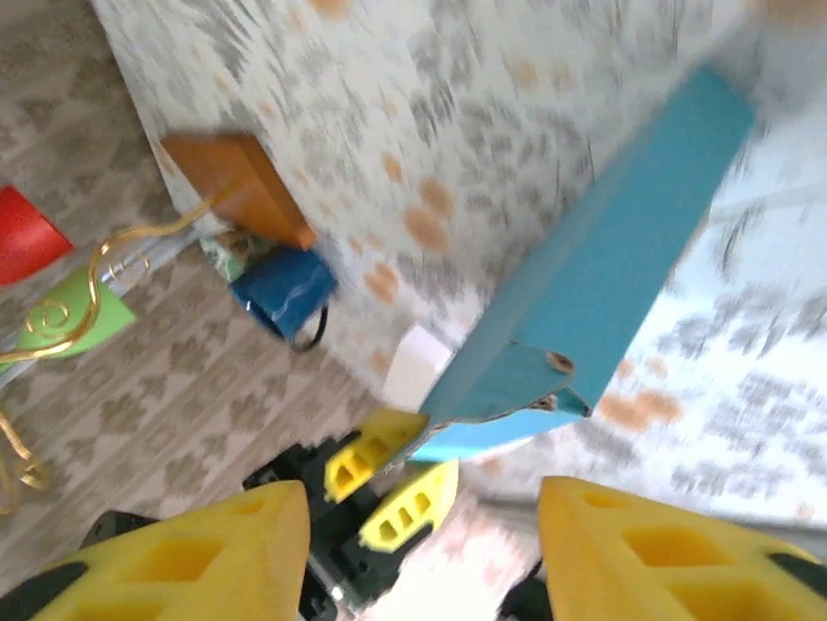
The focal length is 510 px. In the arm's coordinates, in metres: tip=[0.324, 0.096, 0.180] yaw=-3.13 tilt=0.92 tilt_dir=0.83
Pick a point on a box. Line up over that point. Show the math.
Box: pixel (609, 272)
Spot straight below the gripper: (780, 56)
Gap right in the picture: about -0.001 m
Gap up in the picture: about -0.015 m
Picture right, in the arm's axes = (cos(yaw), sin(yaw)) = (cos(-3.13), sin(-3.13)) = (-1.000, -0.012)
Picture up, in the arm's axes = (-sin(yaw), cos(yaw)) = (0.012, -1.000)
Move = gap right * picture right + gap up * picture up = -0.001 * (-1.000, -0.012) + (-0.015) * (0.012, -1.000) = (0.001, 0.015) m
Target = tip + move = (0.324, 0.096) + (0.001, 0.015) = (0.325, 0.111) m
Distance to move = sqrt(0.001^2 + 0.015^2) = 0.015 m
Lined up to begin with (within 0.02 m)? 0.015 < 0.02, so yes
